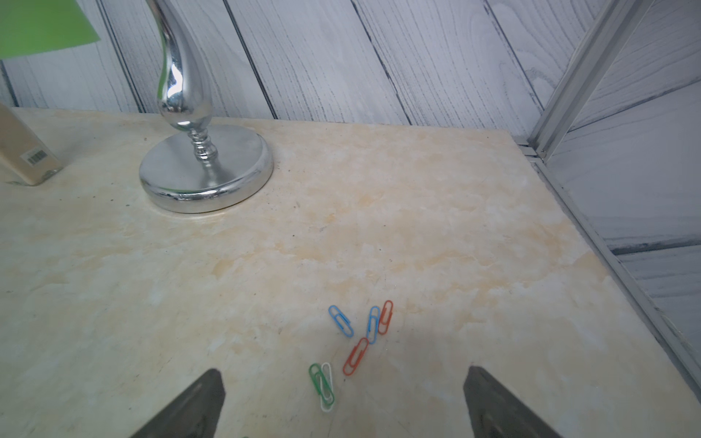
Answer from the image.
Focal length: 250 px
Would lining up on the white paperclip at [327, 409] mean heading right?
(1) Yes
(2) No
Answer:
2
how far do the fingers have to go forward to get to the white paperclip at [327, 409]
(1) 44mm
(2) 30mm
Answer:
2
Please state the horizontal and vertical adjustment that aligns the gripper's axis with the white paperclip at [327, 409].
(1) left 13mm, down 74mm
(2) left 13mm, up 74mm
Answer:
1
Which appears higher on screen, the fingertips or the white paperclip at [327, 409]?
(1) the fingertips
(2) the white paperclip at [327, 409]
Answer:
1
